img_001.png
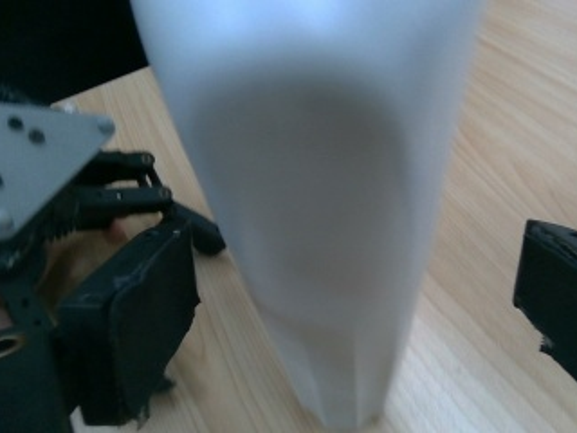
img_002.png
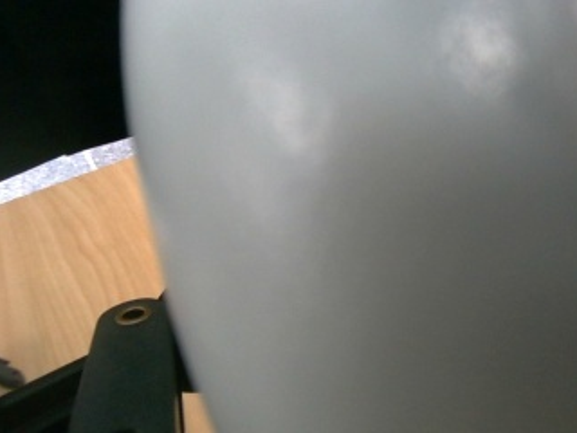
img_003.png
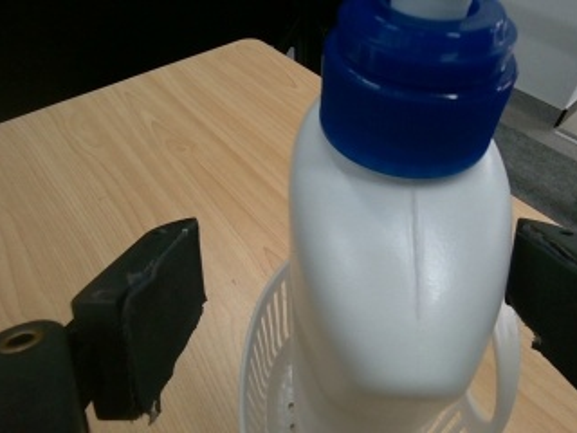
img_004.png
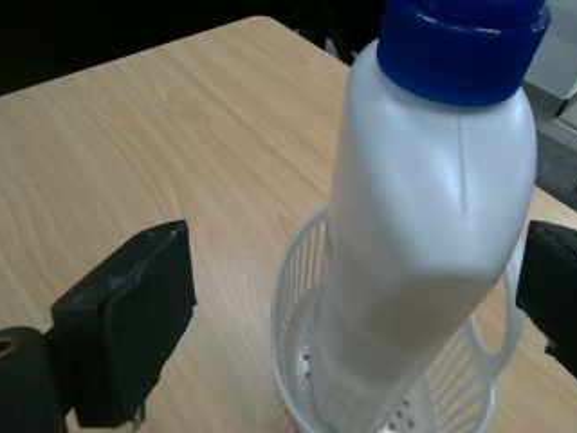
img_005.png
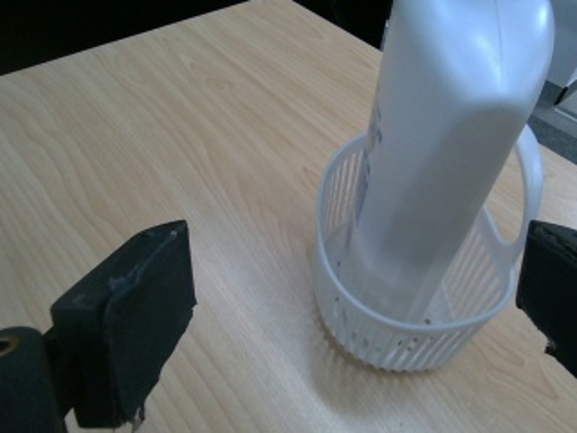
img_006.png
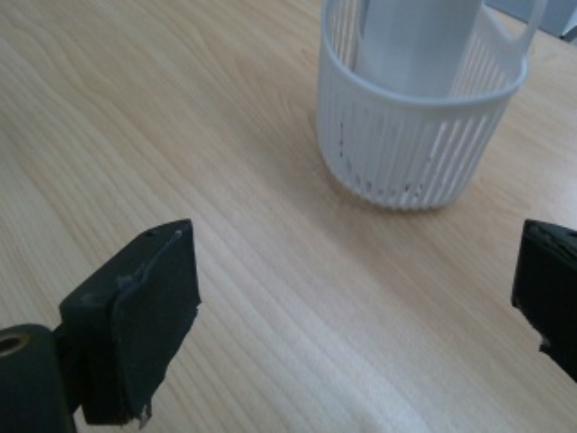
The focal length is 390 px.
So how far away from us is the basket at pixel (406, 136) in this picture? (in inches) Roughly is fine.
7
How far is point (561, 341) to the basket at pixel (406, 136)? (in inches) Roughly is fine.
5
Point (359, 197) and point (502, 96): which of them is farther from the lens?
point (359, 197)
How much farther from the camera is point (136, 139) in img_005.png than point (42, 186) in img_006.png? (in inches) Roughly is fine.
5
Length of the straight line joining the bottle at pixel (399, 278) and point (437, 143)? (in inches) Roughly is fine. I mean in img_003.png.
1
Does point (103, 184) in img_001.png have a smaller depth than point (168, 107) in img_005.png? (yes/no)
Yes
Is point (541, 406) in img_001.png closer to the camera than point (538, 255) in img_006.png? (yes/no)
No
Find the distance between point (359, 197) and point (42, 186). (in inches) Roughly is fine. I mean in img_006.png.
8
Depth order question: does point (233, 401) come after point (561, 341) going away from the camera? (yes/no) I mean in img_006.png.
Yes
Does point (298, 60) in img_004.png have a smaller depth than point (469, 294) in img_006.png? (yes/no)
No
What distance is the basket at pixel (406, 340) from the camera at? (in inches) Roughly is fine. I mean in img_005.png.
7
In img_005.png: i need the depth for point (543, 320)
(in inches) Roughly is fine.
3
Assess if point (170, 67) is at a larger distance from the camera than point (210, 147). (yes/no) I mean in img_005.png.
Yes
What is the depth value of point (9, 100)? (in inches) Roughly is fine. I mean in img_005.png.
17
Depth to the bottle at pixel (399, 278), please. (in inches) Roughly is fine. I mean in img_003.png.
2
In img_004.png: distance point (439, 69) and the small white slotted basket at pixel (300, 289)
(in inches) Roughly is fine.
6
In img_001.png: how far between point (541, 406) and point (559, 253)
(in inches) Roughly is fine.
6
